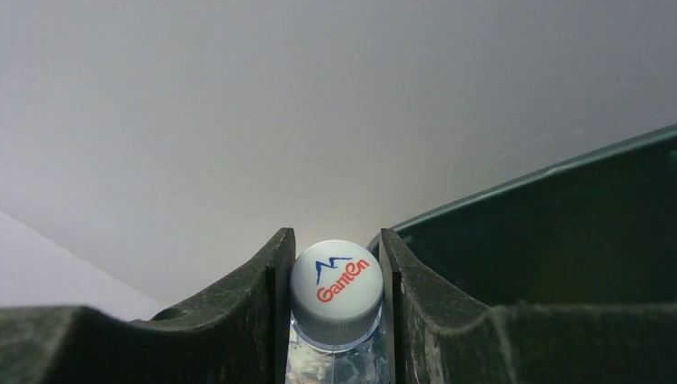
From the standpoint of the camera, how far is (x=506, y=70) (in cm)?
36.1

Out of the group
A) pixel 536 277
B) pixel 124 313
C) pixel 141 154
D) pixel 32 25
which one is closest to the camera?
pixel 536 277

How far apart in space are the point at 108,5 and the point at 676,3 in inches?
20.96

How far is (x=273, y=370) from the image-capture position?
0.104 meters

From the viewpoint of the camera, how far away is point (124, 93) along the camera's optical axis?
1.688ft

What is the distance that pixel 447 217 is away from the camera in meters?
0.355

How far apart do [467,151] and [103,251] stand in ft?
2.652

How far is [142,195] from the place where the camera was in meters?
0.672

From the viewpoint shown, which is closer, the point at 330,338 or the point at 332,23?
the point at 330,338

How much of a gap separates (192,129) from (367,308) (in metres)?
0.474

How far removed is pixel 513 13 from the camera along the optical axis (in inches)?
12.85

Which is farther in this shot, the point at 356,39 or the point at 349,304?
the point at 356,39

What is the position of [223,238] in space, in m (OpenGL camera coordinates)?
(-0.201, -0.082, -0.699)

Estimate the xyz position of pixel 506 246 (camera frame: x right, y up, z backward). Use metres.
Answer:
(0.153, -0.049, -0.352)

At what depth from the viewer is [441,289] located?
8.8 cm

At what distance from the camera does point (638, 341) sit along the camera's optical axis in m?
0.031

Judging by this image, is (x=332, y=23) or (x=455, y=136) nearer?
(x=332, y=23)

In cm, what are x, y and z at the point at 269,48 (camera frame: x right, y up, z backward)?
(-7.2, 15.0, -41.4)

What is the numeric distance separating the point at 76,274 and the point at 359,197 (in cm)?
73.9

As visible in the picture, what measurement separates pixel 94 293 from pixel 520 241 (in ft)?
3.055

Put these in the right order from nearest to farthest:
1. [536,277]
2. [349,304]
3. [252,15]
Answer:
[349,304] → [536,277] → [252,15]

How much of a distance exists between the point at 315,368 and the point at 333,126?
1.166 ft

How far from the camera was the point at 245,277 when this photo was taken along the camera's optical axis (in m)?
0.097
